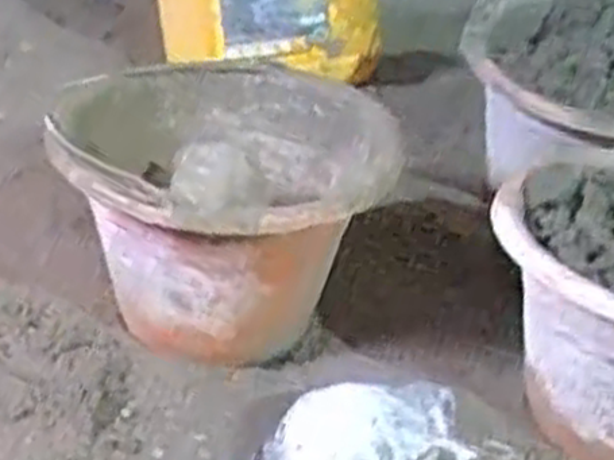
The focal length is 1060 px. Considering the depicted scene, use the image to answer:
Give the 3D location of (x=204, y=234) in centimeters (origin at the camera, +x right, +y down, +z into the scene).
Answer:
(-6.8, 0.3, 69.8)

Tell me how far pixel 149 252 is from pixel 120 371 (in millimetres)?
97

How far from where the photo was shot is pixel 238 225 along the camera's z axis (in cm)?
69.0

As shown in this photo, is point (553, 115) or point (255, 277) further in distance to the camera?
point (553, 115)

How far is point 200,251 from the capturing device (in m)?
0.719

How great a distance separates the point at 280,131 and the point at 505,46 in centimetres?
29.8

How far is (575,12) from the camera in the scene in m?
0.954

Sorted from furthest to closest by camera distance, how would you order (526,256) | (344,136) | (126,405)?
(344,136), (126,405), (526,256)

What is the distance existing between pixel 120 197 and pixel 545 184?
302mm

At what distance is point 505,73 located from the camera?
920mm

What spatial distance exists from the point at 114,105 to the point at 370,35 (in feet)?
1.222

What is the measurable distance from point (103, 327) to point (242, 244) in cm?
18.8

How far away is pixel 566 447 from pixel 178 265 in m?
0.296

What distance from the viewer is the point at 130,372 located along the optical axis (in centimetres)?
77.3

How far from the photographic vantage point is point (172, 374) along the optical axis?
784mm

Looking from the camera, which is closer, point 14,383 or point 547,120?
point 14,383

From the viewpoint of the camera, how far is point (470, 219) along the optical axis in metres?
0.915

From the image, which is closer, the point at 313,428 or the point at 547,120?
the point at 313,428

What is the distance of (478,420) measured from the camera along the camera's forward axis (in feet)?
2.592

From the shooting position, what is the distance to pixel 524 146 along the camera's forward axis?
0.971 m

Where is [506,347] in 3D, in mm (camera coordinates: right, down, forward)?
(158, 93, 861)

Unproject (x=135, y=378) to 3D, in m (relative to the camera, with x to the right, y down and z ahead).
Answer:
(-0.125, 0.108, 0.772)

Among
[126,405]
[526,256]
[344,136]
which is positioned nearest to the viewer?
[526,256]
